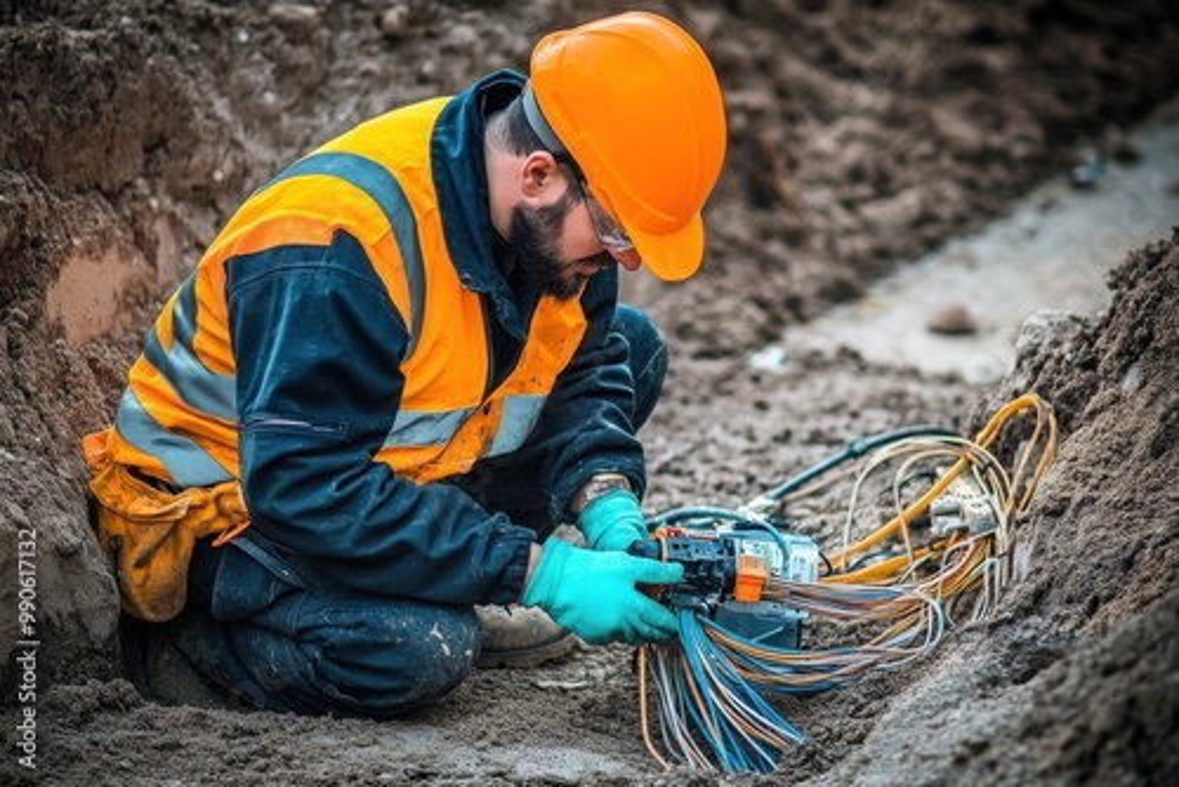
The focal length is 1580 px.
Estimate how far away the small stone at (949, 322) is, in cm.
662.7
